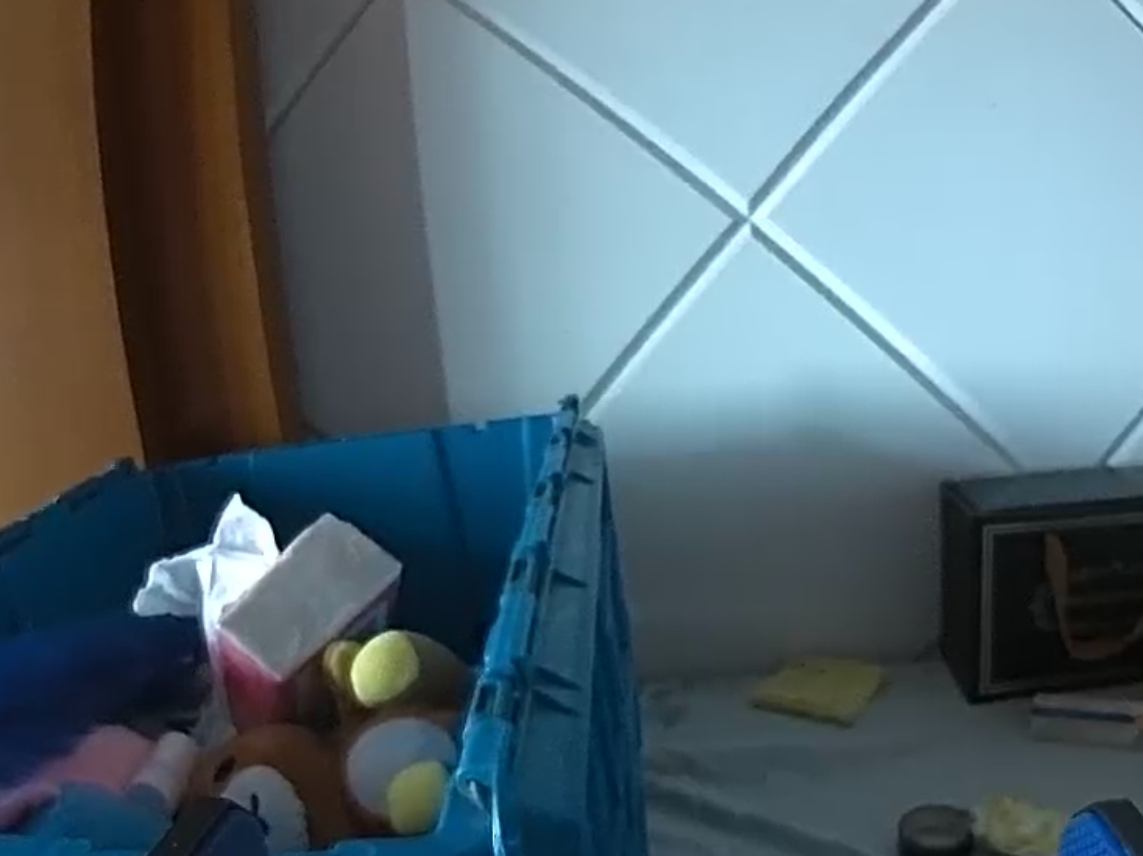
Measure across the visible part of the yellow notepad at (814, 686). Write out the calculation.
True size ≈ 10.2 cm
Edge pixels: (768, 677), (872, 698)
Size in the image = √((872 − 768)² + (698 − 677)²) = 106 px
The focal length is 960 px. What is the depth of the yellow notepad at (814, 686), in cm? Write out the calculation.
Depth = focal length × true size ÷ size in the image = 960 × 10.2 ÷ 106 = 92.4 cm
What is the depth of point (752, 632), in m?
0.952
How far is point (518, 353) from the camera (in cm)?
87.9
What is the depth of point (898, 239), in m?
0.839
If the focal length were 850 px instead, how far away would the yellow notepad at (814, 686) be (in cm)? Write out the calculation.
Depth = focal length × true size ÷ size in the image = 850 × 10.2 ÷ 106 = 81.8 cm
